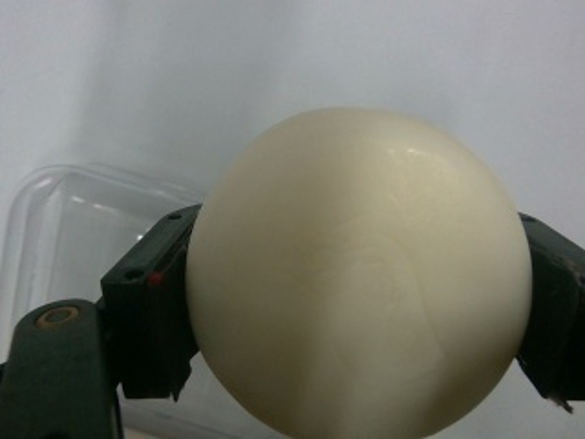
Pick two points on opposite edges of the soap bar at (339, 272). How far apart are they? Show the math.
True span ≈ 6.6 cm
Edge pixels: (187, 269), (530, 277)
Span in the image = √((530 - 187)² + (277 - 269)²) = 343 px
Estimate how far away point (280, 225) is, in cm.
6.8
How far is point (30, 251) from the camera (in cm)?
16.3
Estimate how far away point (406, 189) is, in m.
0.067
